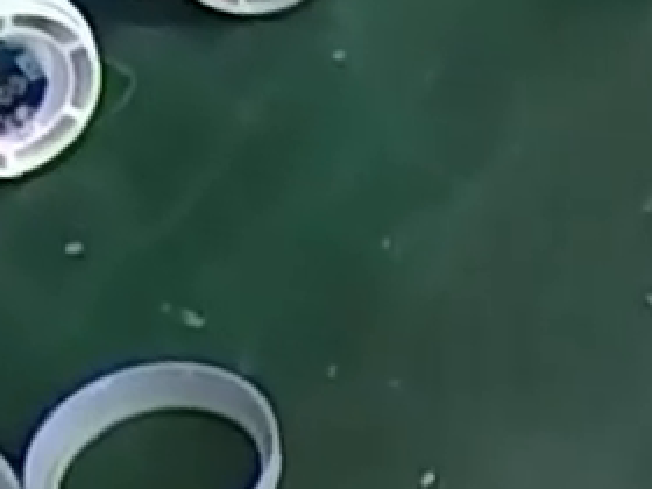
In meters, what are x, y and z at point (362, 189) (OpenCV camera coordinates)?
(0.010, -0.016, 0.487)

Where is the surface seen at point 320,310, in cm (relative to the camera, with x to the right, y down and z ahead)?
(-0.1, 1.8, 45.3)

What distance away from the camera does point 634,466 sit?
403mm

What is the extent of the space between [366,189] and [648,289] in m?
0.091

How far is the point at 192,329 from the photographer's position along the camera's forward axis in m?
0.457

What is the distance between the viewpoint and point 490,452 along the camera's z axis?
0.412 m

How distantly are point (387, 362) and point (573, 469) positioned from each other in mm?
60

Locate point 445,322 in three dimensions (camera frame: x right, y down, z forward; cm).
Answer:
(3.2, 2.1, 44.6)

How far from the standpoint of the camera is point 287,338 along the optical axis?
1.467ft

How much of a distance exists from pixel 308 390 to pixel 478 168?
0.304ft

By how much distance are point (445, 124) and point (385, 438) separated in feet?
0.408

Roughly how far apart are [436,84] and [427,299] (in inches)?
3.90

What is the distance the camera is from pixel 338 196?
487mm

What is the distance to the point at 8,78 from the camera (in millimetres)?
500

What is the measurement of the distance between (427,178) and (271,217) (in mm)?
46

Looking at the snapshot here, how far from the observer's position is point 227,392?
432 millimetres

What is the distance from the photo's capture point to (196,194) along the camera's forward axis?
50.2cm

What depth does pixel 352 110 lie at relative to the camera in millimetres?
522
